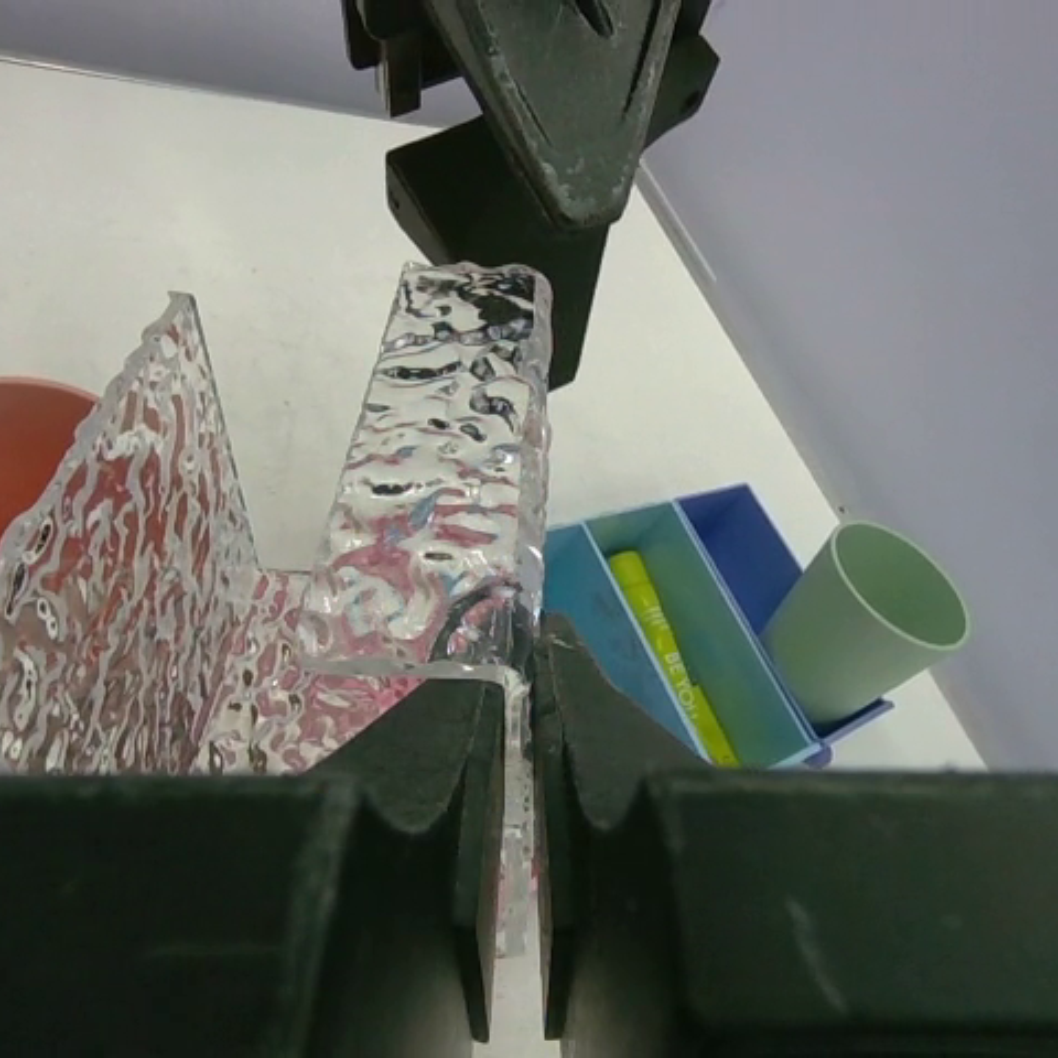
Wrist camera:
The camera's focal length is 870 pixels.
The true width of the plain mint-green cup is 107 millimetres.
The depth at the plain mint-green cup is 440 millimetres.
